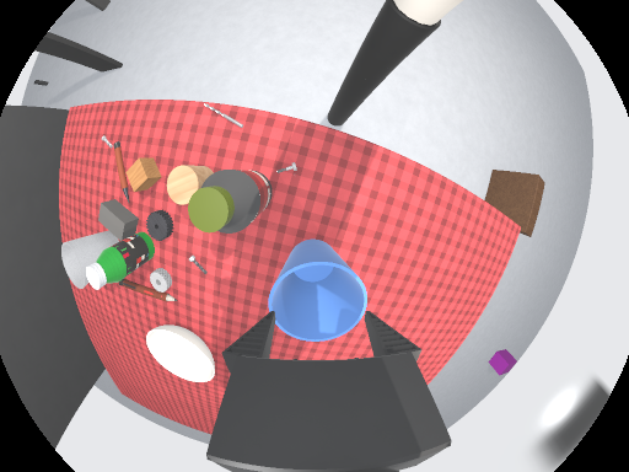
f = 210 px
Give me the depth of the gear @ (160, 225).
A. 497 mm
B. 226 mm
B. 226 mm

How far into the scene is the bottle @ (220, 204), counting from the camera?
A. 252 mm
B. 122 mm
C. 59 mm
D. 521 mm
B. 122 mm

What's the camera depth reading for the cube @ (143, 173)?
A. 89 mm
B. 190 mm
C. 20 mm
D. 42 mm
B. 190 mm

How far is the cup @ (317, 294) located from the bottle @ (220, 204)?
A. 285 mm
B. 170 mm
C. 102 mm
B. 170 mm

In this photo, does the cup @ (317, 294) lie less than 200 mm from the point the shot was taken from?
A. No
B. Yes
A. No

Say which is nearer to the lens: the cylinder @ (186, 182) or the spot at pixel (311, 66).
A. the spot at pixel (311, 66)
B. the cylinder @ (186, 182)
B. the cylinder @ (186, 182)

